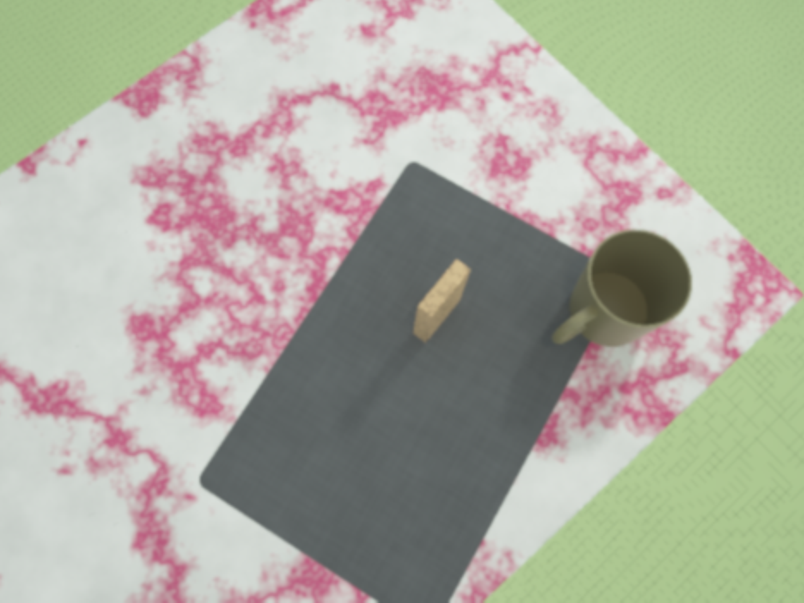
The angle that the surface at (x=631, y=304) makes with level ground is 0°.
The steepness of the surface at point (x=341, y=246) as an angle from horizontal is 0°.
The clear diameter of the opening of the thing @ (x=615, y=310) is 78 mm.
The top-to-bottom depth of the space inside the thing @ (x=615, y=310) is 85 mm.
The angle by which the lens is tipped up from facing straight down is 17°.
